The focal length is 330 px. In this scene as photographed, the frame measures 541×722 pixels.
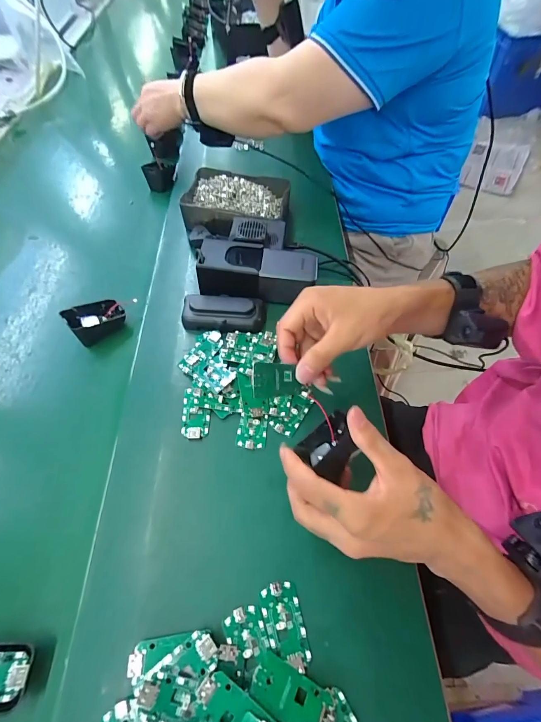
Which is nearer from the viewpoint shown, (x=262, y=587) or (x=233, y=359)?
(x=262, y=587)

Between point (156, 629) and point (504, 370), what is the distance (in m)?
0.51

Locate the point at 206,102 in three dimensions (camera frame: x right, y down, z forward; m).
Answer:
(-0.100, -0.409, 0.559)

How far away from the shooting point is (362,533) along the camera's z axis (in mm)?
215

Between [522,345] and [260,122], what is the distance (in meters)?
0.49

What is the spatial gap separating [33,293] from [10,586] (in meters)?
0.42

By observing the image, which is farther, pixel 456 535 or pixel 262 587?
pixel 262 587

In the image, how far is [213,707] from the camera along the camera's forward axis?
0.22m

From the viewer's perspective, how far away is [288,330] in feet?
1.01

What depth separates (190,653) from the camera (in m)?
0.24

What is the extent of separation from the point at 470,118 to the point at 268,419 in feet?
2.05

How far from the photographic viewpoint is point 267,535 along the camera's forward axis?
30.3cm

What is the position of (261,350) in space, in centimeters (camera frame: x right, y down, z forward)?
(-1.0, -0.9, 40.5)

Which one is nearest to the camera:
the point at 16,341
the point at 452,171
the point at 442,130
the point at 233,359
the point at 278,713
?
the point at 278,713

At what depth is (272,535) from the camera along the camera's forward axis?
304mm

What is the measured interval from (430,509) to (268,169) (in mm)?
647

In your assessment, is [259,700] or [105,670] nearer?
[259,700]

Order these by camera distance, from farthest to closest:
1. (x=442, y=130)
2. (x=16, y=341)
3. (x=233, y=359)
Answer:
1. (x=442, y=130)
2. (x=16, y=341)
3. (x=233, y=359)

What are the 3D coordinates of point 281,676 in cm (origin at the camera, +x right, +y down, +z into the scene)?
(0.9, 24.4, 23.2)

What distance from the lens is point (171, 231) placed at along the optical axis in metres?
0.57

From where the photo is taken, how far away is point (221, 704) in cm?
21.6

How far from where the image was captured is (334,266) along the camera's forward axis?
1.668ft

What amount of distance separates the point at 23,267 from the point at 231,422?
445mm
